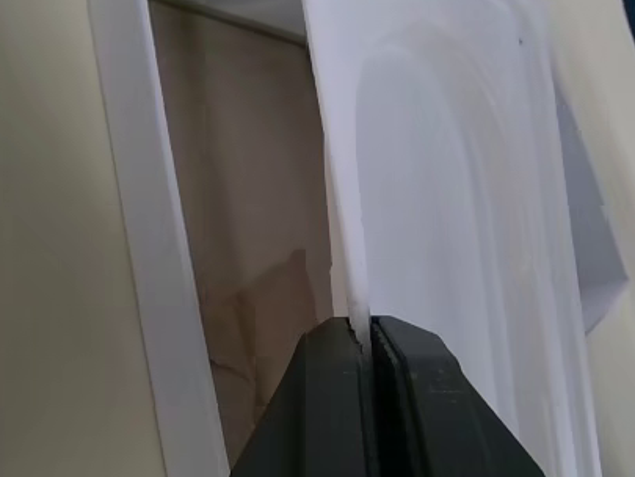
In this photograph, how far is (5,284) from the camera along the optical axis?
112 millimetres

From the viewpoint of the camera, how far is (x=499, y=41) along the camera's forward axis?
20.3 cm

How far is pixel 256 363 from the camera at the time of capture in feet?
0.48

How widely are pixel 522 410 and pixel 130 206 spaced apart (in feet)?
0.41

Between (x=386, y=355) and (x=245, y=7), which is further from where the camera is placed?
(x=245, y=7)

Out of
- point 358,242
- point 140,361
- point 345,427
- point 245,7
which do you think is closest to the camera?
point 345,427

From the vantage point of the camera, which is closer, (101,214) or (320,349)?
(320,349)

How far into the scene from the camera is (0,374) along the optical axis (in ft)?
0.35

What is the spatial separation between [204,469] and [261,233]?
2.49 inches

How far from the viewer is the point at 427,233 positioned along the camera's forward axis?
0.17m

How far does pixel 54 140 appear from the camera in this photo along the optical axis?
0.13 metres

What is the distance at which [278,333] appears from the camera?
154 millimetres

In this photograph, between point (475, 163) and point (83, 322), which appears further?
point (475, 163)

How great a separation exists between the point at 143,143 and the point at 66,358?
4.7 cm

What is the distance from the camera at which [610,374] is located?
0.31m

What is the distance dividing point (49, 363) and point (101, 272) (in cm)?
2.2

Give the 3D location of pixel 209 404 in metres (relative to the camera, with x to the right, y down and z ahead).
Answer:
(-0.021, 0.032, 0.118)

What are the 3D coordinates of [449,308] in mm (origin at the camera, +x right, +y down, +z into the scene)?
(35, 19, 165)

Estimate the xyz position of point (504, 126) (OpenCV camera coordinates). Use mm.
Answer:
(60, -36, 202)

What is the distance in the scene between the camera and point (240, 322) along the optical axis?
0.15 metres

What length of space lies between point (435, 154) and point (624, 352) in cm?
22.0

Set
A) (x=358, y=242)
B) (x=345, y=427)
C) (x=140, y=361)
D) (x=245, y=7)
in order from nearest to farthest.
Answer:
(x=345, y=427) < (x=358, y=242) < (x=140, y=361) < (x=245, y=7)
